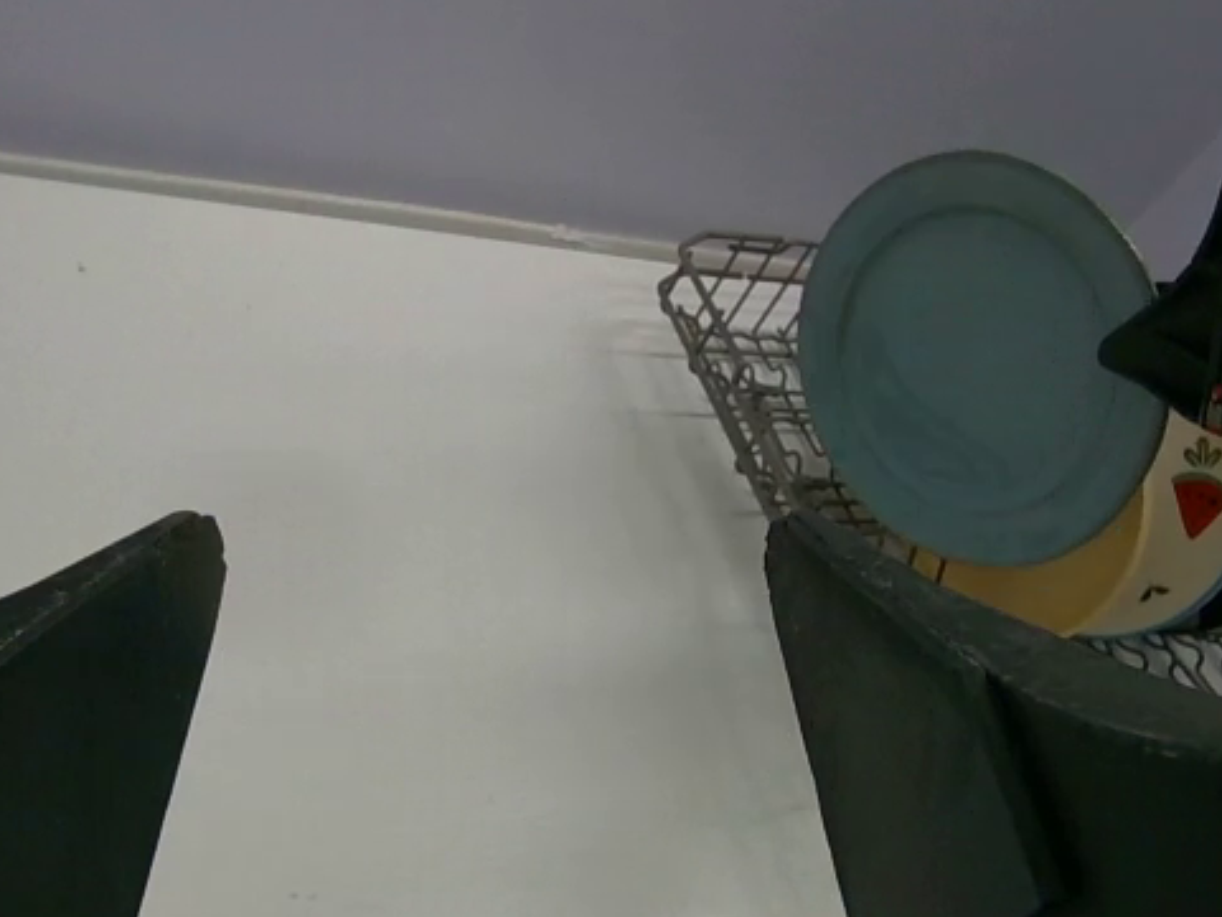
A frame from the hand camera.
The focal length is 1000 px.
Operator: 40 cm of clearance, enough for the teal plate seen at (969, 288)?
Robot: yes
